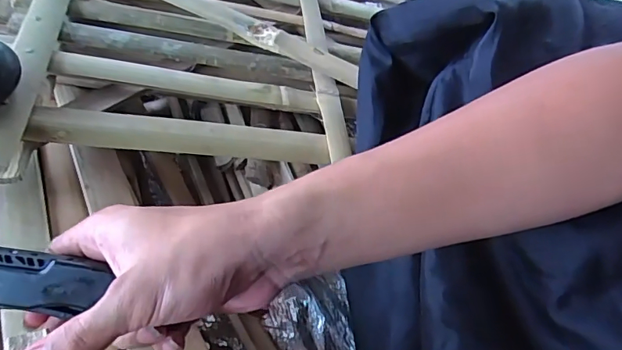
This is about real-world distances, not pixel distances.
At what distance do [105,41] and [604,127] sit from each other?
37.6 cm

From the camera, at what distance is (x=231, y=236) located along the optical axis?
22.0cm

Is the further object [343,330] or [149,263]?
[343,330]

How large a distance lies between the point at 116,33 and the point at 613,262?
1.364 feet

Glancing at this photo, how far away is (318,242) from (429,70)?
0.249m

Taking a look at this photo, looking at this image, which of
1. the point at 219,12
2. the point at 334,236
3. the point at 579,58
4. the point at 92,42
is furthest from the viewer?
the point at 219,12

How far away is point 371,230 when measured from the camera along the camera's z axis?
0.795 ft

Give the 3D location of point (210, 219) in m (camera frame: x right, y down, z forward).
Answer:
(-0.048, 0.022, 0.225)

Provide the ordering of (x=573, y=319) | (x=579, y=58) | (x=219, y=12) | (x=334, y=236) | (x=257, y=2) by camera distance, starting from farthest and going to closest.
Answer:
(x=257, y=2)
(x=219, y=12)
(x=573, y=319)
(x=579, y=58)
(x=334, y=236)

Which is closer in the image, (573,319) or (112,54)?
(573,319)

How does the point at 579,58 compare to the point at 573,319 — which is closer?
the point at 579,58

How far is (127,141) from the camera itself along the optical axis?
35.1 cm

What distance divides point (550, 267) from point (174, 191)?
316 millimetres

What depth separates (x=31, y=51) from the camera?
1.187 feet

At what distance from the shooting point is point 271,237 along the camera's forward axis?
22.7 centimetres

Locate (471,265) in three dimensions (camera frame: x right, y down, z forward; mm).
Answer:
(111, 63, 328)

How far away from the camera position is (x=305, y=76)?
0.459m

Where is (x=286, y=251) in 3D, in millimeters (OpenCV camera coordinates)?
(-12, 38, 232)

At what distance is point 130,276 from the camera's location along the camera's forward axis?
0.211 metres

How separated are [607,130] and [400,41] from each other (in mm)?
184

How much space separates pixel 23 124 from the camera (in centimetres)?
33.0

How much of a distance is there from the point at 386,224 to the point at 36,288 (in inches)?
7.14

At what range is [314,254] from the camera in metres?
0.241
